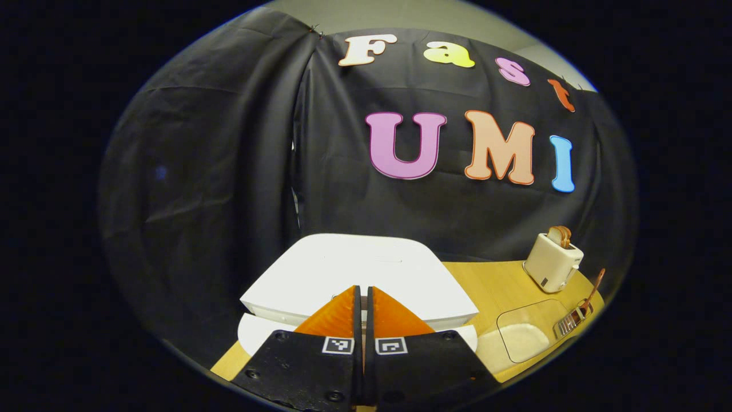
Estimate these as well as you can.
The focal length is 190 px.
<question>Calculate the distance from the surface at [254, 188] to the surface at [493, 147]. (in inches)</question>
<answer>35.8 inches.</answer>
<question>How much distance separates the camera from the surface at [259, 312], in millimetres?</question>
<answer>120 millimetres.</answer>
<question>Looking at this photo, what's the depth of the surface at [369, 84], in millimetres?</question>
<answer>606 millimetres.</answer>
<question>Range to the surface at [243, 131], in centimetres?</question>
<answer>47.8 centimetres.</answer>
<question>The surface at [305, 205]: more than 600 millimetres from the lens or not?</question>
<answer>Yes.</answer>
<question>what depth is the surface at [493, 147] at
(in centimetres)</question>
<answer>51.5 centimetres.</answer>
